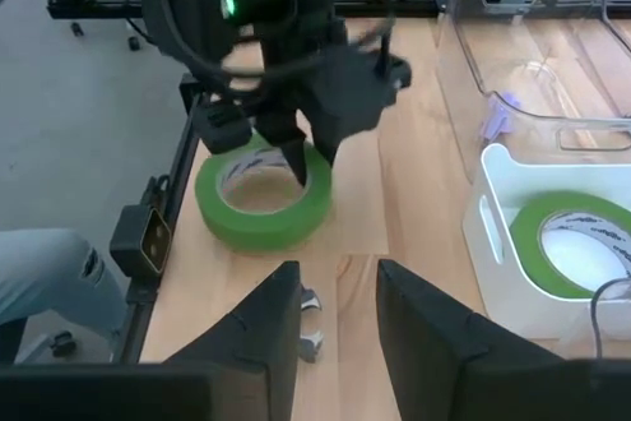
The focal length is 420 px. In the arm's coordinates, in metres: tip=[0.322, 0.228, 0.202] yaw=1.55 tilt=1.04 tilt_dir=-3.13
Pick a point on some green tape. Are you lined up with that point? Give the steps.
Green tape: pixel (572, 211)
Spot straight below the gripper: below the picture
Error right in the picture: about 0.214 m
Error up in the picture: about 0.168 m
Picture right, in the arm's axes = (cos(yaw), sin(yaw)) = (cos(1.55), sin(1.55)) = (0.021, 1.000)
Picture up, in the arm's axes = (-sin(yaw), cos(yaw)) = (-1.000, 0.021)
Move = error right * picture right + error up * picture up = 0.214 * (0.021, 1.000) + 0.168 * (-1.000, 0.021) = (-0.164, 0.218) m
Goal = tip + move = (0.322, 0.228) + (-0.164, 0.218) = (0.158, 0.446) m
Distance to move = sqrt((-0.164)^2 + 0.218^2) = 0.273 m
Lined up (within 0.02 m)? 0.273 >= 0.02, so no
